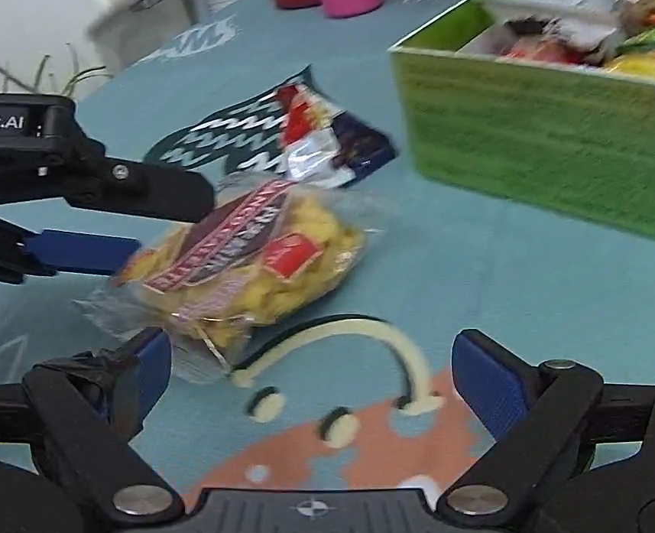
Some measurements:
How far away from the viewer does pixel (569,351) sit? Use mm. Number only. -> 178
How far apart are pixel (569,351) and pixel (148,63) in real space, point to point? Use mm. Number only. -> 558
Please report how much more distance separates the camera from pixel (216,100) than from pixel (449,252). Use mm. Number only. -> 202
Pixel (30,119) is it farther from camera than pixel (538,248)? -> No
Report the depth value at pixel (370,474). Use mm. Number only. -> 165
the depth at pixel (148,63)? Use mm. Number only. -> 588
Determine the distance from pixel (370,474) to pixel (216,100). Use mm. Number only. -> 347
